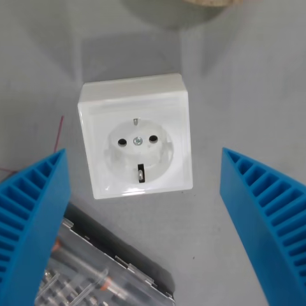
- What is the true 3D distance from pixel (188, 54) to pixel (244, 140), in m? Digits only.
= 0.073
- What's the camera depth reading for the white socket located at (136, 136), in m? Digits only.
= 0.233
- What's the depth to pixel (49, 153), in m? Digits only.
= 0.271
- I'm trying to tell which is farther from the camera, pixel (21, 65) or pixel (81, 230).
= pixel (81, 230)
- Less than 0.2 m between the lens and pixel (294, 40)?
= nope
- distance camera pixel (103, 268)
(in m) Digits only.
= 0.290
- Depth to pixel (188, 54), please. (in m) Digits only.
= 0.249
